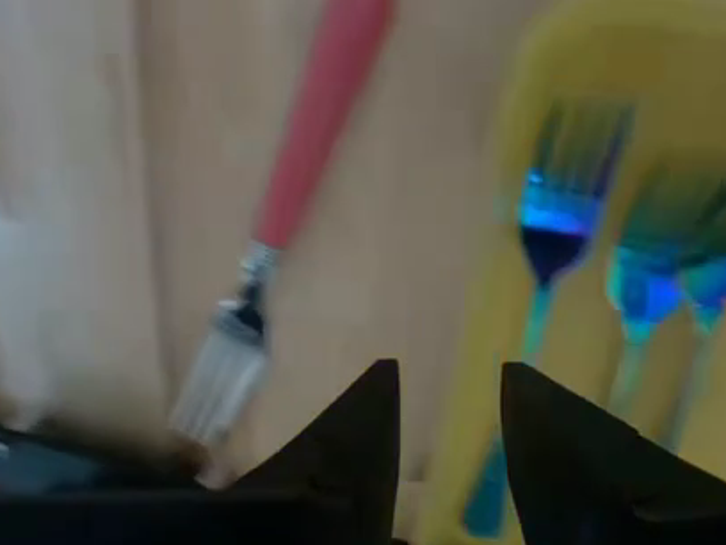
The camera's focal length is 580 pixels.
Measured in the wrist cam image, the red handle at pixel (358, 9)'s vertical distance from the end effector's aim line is 3 inches up.
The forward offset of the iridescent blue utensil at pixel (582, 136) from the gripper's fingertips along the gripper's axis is 4 inches.
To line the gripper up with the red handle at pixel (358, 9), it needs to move 1 inch to the left.
